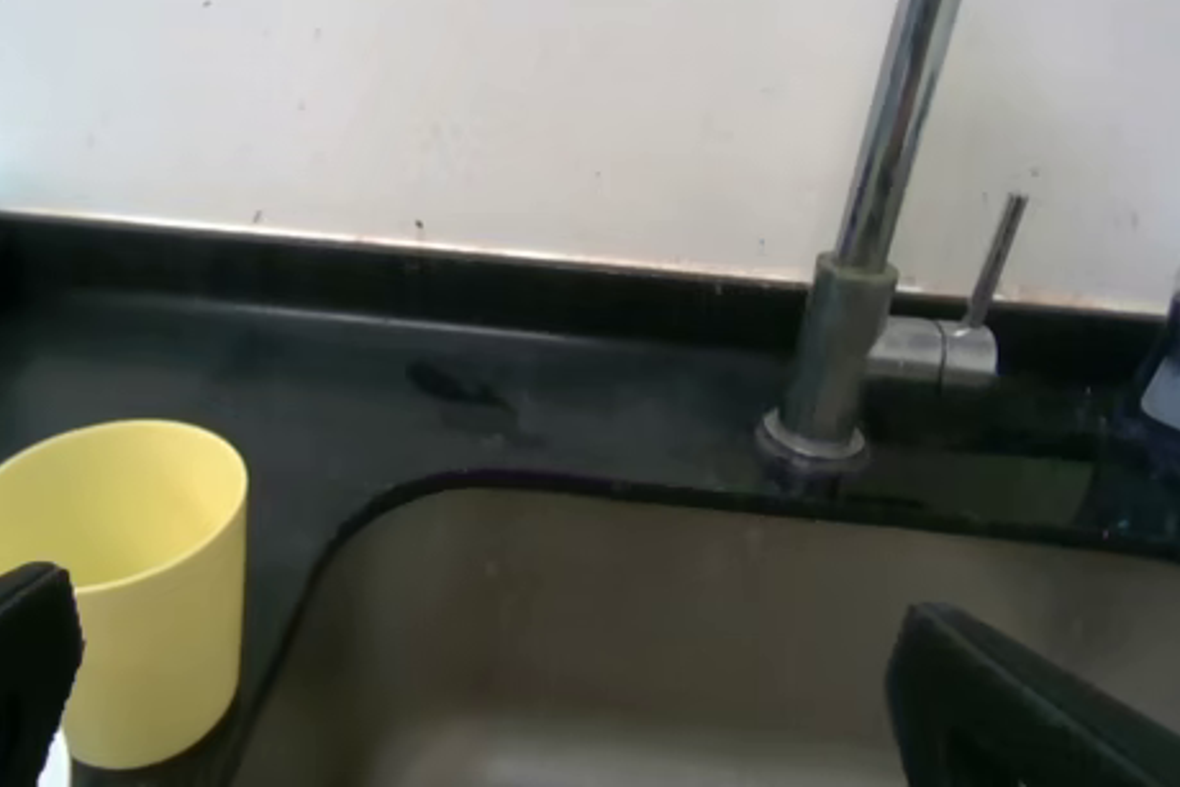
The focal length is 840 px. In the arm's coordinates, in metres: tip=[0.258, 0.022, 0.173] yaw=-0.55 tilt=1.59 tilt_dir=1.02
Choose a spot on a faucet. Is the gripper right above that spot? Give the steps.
Faucet: at (855, 347)
Where the gripper would land: below the image
Gap right in the image ≈ 0.166 m
Gap up in the image ≈ 0.272 m
Image right, in the arm's axes = (cos(yaw), sin(yaw)) = (cos(-0.55), sin(-0.55)) = (0.853, -0.523)
Image up, in the arm's axes = (-sin(yaw), cos(yaw)) = (0.523, 0.853)
Move = gap right × image right + gap up × image up = 0.166 × (0.853, -0.523) + 0.272 × (0.523, 0.853) = (0.284, 0.145) m
Goal = tip + move = (0.258, 0.022) + (0.284, 0.145) = (0.542, 0.167) m
Length of the move = √(0.284² + 0.145²) = 0.319 m
Lined up (within 0.02 m)? 0.319 ≥ 0.02, so no
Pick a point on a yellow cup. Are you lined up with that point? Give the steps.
Yellow cup: at (114, 503)
Where the gripper would land: below the image
Gap right in the image ≈ -0.125 m
Gap up in the image ≈ 0.149 m
Image right, in the arm's axes = (cos(yaw), sin(yaw)) = (cos(-0.55), sin(-0.55)) = (0.853, -0.523)
Image up, in the arm's axes = (-sin(yaw), cos(yaw)) = (0.523, 0.853)
Move = gap right × image right + gap up × image up = -0.125 × (0.853, -0.523) + 0.149 × (0.523, 0.853) = (-0.029, 0.192) m
Goal = tip + move = (0.258, 0.022) + (-0.029, 0.192) = (0.229, 0.214) m
Length of the move = √((-0.029)² + 0.192²) = 0.194 m
Lined up (within 0.02 m)? 0.194 ≥ 0.02, so no
